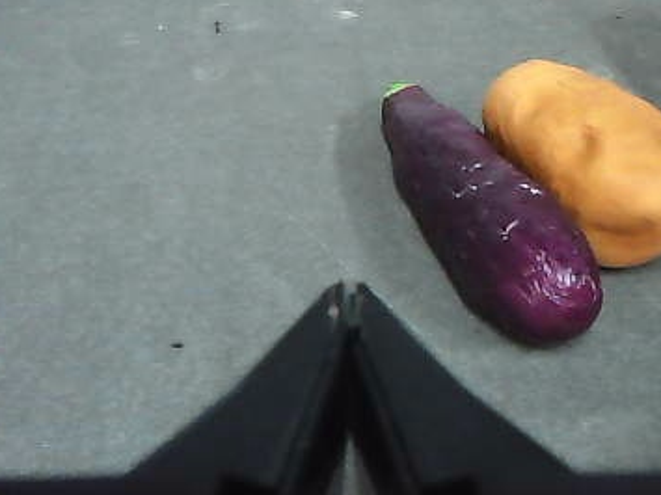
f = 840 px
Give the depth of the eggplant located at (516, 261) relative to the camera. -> 10.6 in
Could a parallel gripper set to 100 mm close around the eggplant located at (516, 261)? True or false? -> true
